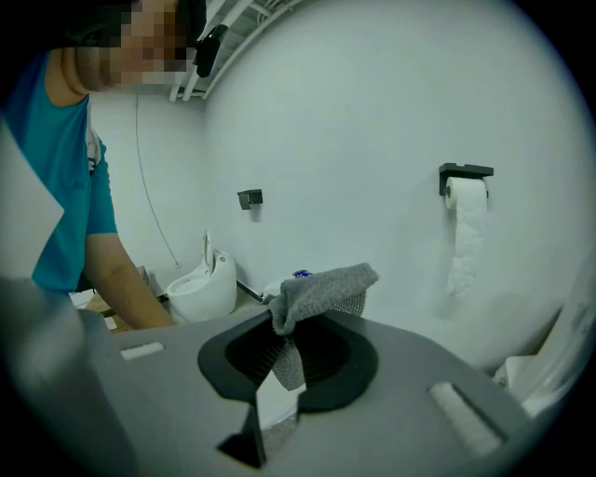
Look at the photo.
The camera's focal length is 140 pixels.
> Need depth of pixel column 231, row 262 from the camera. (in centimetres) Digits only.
122.8
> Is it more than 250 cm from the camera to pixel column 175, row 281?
no
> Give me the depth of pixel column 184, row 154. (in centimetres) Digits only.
132.5
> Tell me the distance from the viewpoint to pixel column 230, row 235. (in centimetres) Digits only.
142.2
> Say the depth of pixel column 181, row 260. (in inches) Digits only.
57.7
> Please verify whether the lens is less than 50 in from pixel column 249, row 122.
yes
